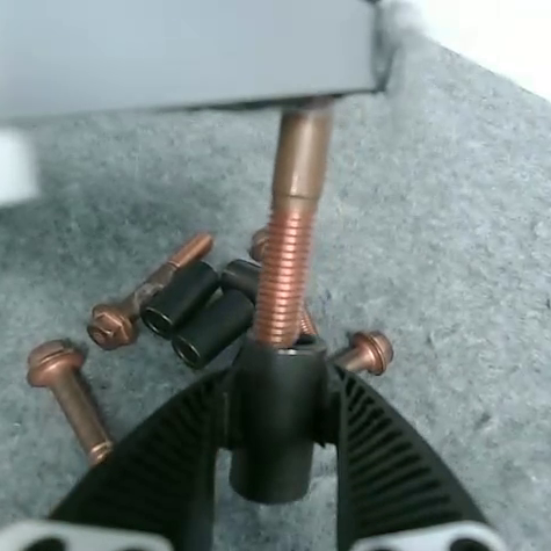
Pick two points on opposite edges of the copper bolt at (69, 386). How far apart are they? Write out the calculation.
True span: about 4.4 cm
Opposite edges: (38, 346), (109, 437)
Span in pixels = sqrt((109 - 38)^2 + (437 - 346)^2) = 115 px
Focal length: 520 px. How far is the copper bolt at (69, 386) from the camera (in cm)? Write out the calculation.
Distance from the camera = focal length * true span / span in pixels = 520 * 4.4 / 115 = 19.9 cm
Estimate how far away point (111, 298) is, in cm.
22.6
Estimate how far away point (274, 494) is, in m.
0.12
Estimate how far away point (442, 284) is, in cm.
26.5
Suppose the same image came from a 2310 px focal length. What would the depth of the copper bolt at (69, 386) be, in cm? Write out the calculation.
Distance from the camera = focal length * true span / span in pixels = 2310 * 4.4 / 115 = 88.4 cm
